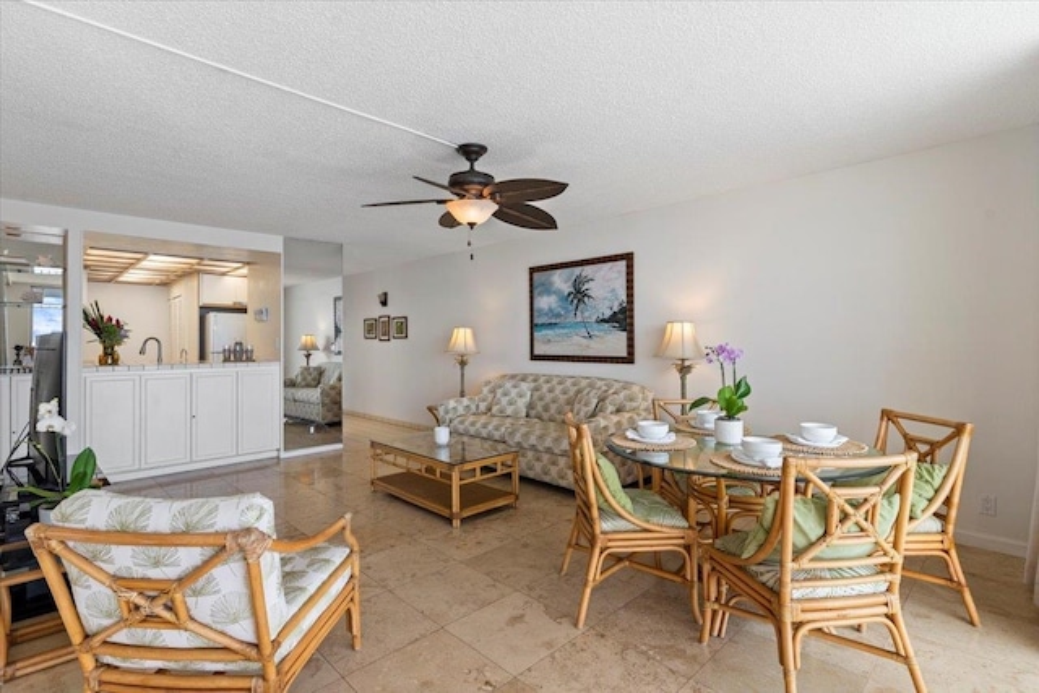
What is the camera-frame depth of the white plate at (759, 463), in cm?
206.4
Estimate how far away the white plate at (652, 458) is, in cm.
226.3
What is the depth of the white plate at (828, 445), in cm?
237.5
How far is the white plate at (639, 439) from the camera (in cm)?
253.7
